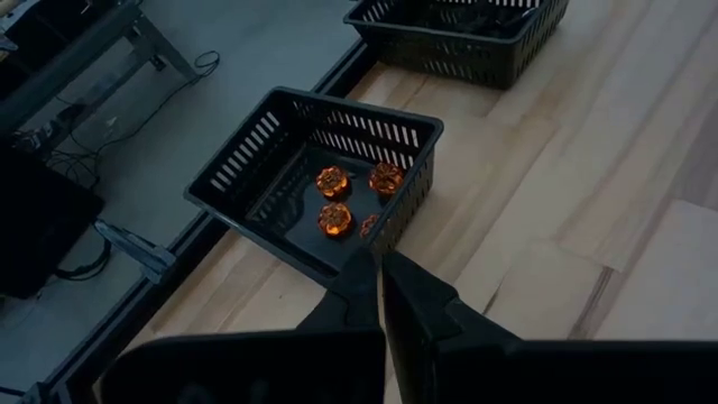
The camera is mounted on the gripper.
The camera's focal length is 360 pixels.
In this image, the depth of the surface at [245, 201] is roughly 29.1 cm.
In this image, the depth of the surface at [503, 186] is roughly 22.9 cm.
In this image, the depth of the surface at [76, 338] is roughly 146.4 cm.
In this image, the depth of the surface at [185, 134] is roughly 200.9 cm.
In this image, the depth of the surface at [298, 38] is roughly 213.3 cm.
In this image, the depth of the surface at [365, 190] is roughly 26.7 cm.
